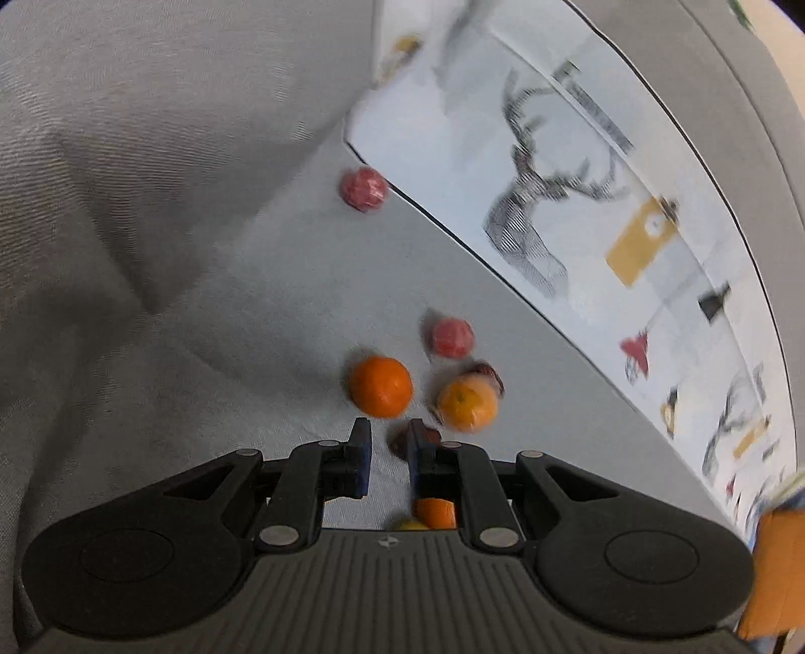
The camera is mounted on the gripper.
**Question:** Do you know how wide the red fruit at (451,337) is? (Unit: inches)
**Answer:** That'd be about 1.2in.

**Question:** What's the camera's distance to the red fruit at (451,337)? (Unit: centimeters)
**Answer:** That's 25.8cm.

